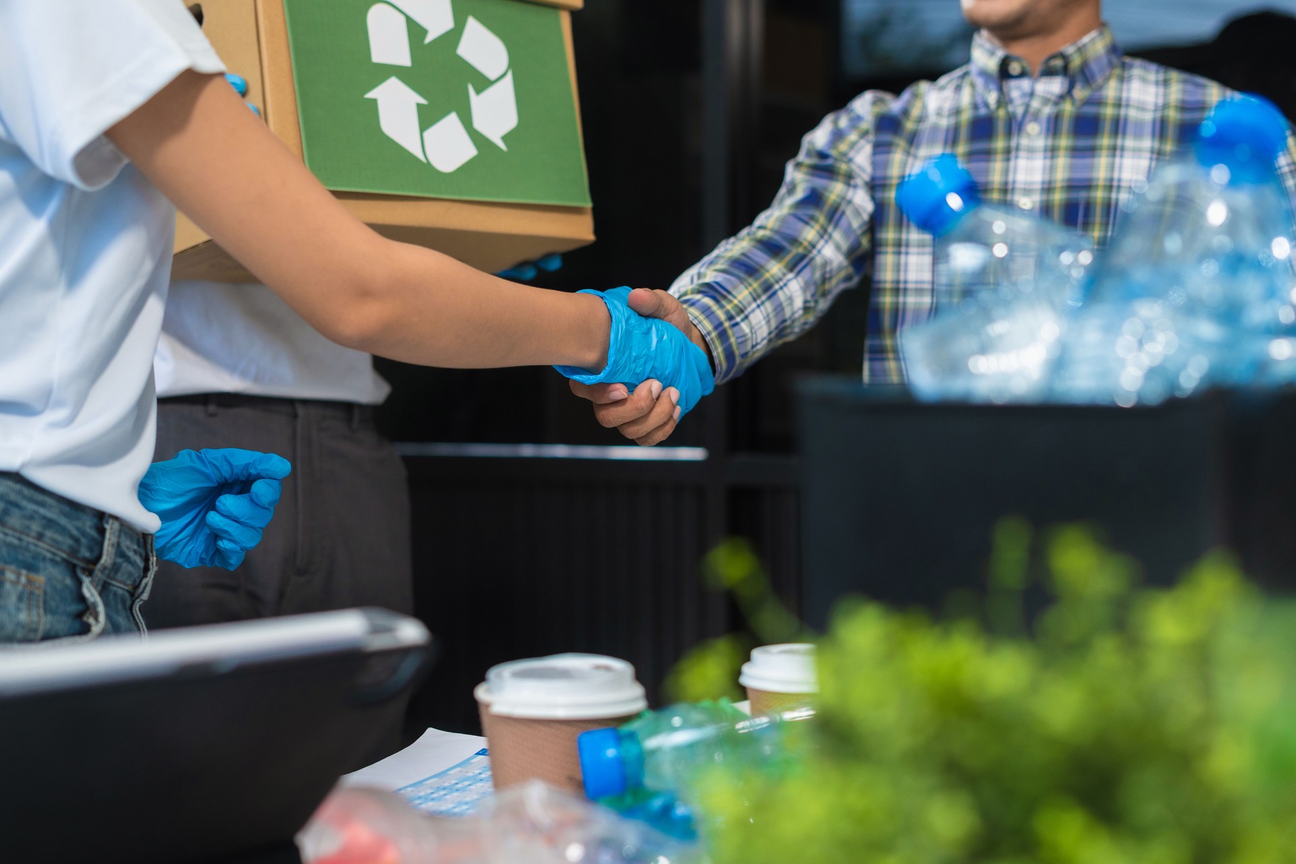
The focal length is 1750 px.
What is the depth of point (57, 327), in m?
1.039
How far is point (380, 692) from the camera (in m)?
0.859
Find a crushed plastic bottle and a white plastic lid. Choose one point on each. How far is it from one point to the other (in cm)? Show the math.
Crushed plastic bottle: at (989, 291), depth ≈ 110.8 cm
White plastic lid: at (563, 688), depth ≈ 102.1 cm
Difference across the image ≈ 35.7 cm
Depth difference = 110.8 - 102.1 = 8.7 cm
Straight-line distance = sqrt(difference across the image^2 + depth difference^2) = sqrt(35.7^2 + 8.7^2) = 36.7 cm
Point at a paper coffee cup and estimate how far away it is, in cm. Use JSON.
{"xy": [552, 714], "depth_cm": 101.8}
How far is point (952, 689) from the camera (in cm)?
69.5
